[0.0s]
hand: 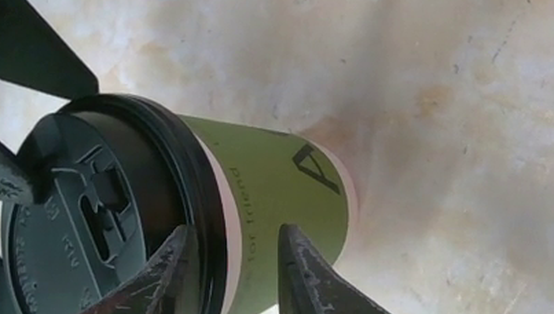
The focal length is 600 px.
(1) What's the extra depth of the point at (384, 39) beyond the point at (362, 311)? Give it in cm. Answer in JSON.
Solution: {"answer_cm": 15}
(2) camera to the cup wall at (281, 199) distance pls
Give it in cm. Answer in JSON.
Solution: {"answer_cm": 19}
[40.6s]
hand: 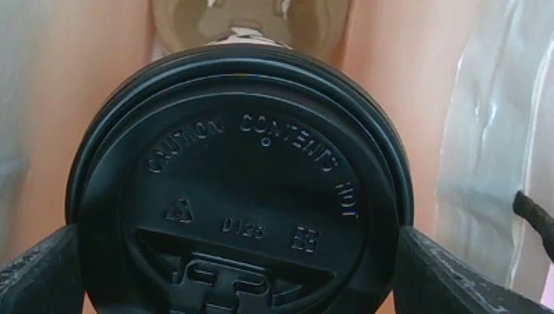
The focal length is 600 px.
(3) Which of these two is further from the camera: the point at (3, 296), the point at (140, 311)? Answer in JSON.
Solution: {"answer": "point at (140, 311)"}
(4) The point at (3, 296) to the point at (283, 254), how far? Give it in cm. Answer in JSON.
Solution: {"answer_cm": 7}
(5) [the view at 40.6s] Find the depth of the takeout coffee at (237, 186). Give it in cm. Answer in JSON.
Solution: {"answer_cm": 14}
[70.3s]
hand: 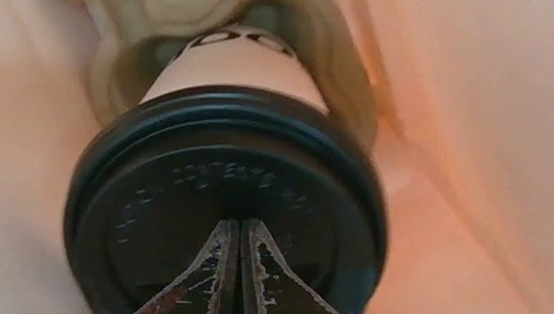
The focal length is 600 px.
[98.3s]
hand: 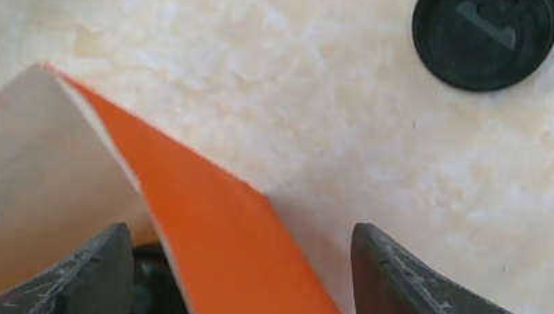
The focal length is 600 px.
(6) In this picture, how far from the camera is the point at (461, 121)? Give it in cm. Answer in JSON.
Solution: {"answer_cm": 42}
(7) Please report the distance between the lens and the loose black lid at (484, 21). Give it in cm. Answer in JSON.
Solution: {"answer_cm": 41}
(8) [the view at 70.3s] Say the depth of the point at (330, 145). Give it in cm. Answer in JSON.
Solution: {"answer_cm": 13}
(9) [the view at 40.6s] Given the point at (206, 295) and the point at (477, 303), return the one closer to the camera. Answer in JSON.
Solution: {"answer": "point at (477, 303)"}
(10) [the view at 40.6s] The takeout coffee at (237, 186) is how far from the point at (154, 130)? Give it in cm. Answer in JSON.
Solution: {"answer_cm": 2}
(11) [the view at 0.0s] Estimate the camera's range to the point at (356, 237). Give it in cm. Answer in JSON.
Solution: {"answer_cm": 25}
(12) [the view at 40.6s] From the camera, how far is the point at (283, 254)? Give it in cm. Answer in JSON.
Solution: {"answer_cm": 14}
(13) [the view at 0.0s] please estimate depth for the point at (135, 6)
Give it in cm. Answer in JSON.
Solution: {"answer_cm": 32}
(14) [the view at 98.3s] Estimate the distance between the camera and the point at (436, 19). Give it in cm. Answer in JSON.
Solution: {"answer_cm": 42}
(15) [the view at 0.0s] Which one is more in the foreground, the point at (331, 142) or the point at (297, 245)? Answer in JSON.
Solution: {"answer": "point at (297, 245)"}
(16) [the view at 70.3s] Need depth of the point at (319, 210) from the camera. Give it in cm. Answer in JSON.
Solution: {"answer_cm": 14}
